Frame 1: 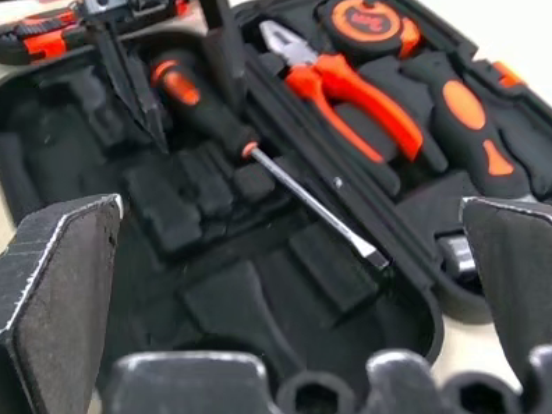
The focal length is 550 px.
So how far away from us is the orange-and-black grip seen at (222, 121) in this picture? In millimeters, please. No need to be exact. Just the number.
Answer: 299
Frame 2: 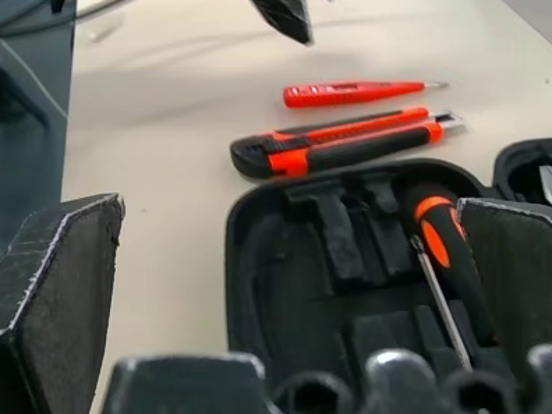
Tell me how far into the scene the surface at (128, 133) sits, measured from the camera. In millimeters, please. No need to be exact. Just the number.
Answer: 395
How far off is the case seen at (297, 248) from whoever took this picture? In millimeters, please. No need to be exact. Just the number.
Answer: 302
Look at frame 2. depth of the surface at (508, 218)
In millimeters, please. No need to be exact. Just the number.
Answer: 85
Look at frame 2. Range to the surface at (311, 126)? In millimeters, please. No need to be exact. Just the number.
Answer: 364
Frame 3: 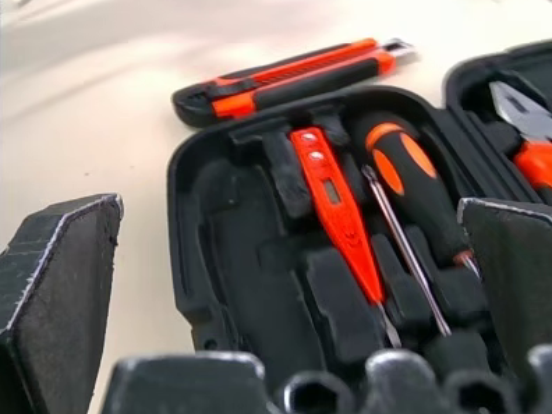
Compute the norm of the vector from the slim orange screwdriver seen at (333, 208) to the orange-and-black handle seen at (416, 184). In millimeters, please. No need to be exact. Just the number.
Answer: 39
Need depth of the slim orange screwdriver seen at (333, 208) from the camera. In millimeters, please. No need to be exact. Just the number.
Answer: 254
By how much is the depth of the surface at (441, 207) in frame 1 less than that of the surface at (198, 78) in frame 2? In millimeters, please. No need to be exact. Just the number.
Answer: 156
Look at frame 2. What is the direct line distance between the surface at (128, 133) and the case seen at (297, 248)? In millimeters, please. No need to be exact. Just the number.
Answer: 168
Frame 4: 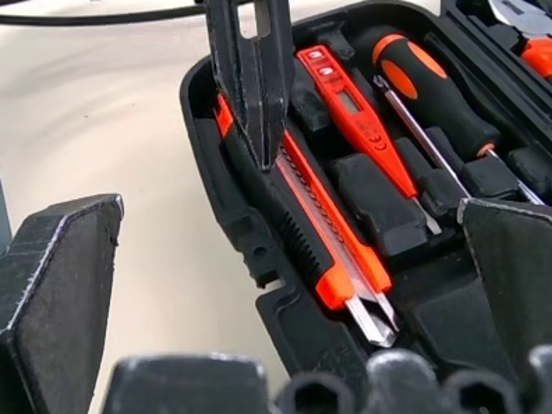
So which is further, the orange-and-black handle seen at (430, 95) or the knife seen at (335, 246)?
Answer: orange-and-black handle
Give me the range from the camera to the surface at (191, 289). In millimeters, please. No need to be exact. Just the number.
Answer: 240
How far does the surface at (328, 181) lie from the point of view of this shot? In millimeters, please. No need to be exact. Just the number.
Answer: 241
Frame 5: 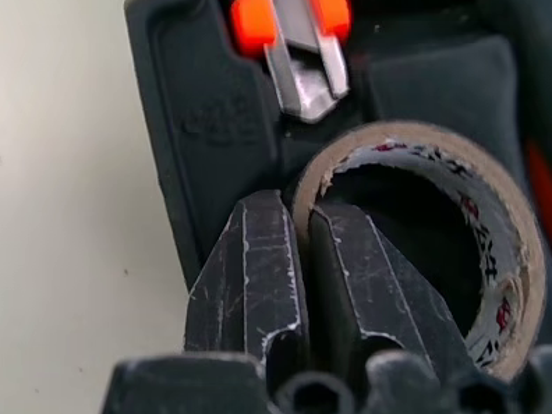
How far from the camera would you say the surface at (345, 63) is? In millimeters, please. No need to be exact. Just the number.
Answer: 129
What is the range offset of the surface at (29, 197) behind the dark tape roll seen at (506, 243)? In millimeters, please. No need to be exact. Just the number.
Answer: 32
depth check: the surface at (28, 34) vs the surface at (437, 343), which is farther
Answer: surface at (28, 34)
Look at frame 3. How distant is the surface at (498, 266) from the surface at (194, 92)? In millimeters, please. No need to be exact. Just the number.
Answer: 265
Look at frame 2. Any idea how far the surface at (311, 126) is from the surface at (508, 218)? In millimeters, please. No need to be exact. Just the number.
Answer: 284
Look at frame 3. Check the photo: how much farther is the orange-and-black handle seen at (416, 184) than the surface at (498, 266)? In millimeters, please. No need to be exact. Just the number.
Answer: 165
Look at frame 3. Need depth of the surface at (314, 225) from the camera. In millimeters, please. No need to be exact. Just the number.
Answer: 265
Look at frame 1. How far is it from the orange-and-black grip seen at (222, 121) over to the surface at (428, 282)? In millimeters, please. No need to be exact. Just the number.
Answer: 135
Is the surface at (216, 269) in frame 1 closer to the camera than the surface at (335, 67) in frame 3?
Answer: Yes.
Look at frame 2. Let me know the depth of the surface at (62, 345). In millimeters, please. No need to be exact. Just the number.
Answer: 68
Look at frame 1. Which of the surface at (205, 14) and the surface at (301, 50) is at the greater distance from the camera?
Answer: surface at (301, 50)
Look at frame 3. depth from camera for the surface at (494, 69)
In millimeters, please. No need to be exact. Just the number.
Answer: 302
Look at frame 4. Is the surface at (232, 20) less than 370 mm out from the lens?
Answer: Yes.
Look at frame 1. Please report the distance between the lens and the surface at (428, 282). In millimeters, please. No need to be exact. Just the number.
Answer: 251
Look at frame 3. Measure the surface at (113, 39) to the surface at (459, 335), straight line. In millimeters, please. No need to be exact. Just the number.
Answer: 321
